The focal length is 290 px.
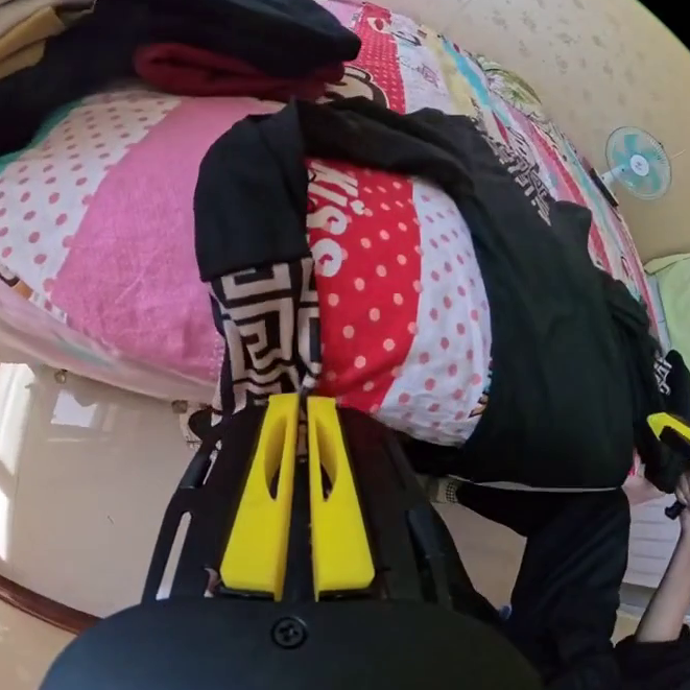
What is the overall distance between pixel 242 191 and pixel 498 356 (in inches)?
9.95

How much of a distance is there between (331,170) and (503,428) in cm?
30.1

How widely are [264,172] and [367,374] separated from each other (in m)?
0.16

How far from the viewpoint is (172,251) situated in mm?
177

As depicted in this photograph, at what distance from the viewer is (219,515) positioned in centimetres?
6.3

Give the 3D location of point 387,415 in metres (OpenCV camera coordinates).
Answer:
(0.038, 0.060, 0.250)

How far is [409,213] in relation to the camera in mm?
272

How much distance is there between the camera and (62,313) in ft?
0.48

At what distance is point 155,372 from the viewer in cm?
21.4

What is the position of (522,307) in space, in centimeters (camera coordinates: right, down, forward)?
(19.8, -4.9, 30.3)

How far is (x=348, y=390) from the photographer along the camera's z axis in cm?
22.9

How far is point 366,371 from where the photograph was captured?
8.86 inches

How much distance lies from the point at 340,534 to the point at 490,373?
244 millimetres

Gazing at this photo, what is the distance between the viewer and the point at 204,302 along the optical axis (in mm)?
182

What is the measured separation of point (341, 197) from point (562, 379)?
12.51 inches

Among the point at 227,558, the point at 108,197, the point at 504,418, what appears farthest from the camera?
the point at 504,418

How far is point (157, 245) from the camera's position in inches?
6.82

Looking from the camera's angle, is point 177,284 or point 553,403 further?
point 553,403

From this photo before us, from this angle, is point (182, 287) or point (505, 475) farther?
point (505, 475)

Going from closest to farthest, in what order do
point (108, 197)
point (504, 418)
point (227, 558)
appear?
point (227, 558)
point (108, 197)
point (504, 418)

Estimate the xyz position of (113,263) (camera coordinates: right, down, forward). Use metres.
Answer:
(-0.153, -0.064, 0.160)

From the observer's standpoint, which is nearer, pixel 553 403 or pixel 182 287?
pixel 182 287

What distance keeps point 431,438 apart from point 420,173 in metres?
0.28
